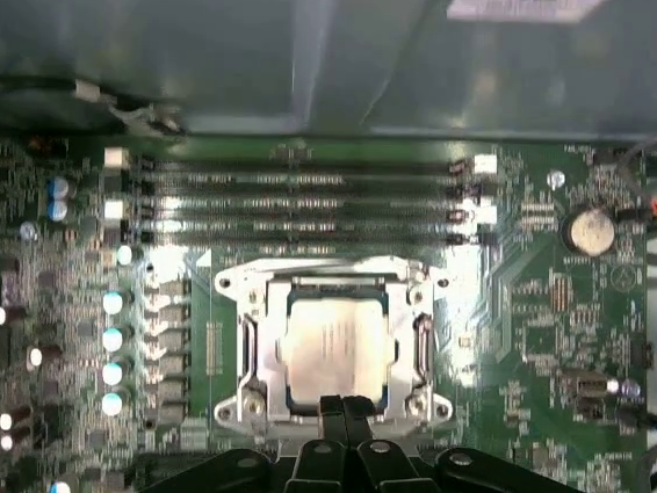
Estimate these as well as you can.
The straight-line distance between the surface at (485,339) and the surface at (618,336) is 6.2cm.
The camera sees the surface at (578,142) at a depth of 20.8cm.
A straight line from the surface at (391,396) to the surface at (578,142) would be 14.0cm long.
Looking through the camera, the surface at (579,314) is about 21.0cm away.
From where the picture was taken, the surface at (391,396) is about 19.4cm away.
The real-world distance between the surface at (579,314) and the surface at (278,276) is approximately 13.7cm.
